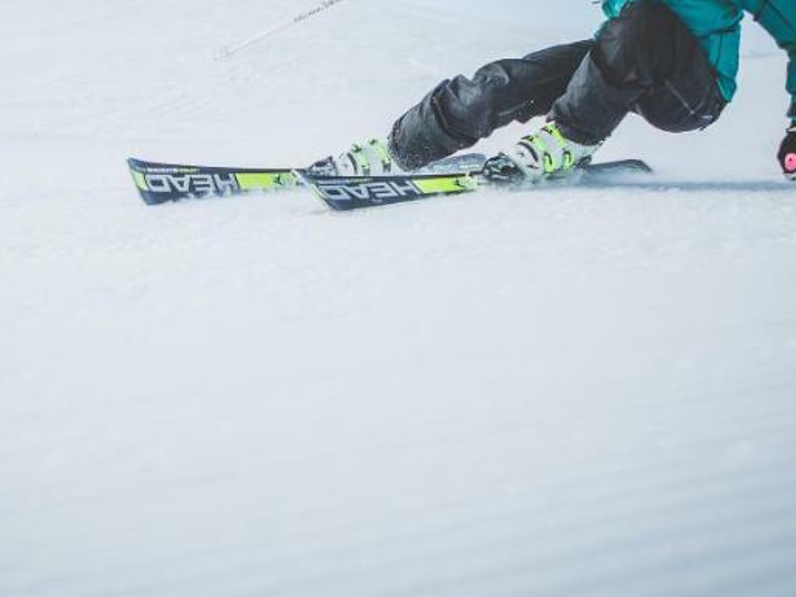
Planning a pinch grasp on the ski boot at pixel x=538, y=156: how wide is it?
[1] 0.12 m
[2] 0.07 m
[1]
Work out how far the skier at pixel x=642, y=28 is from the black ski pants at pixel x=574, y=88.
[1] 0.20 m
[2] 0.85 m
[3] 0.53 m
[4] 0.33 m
[1]
